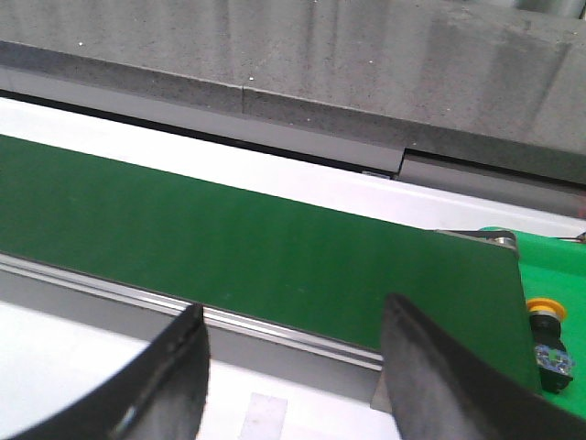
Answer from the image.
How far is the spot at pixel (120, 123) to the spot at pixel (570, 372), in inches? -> Around 24.3 inches.
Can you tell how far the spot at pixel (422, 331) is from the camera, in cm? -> The camera is 9.2 centimeters from the spot at pixel (422, 331).
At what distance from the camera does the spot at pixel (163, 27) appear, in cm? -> Close to 70.3 centimeters.
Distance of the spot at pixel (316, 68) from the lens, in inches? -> It's roughly 25.5 inches from the lens.
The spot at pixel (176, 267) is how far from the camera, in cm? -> Approximately 37.5 centimeters.
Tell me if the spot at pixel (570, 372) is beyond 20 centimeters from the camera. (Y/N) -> Y
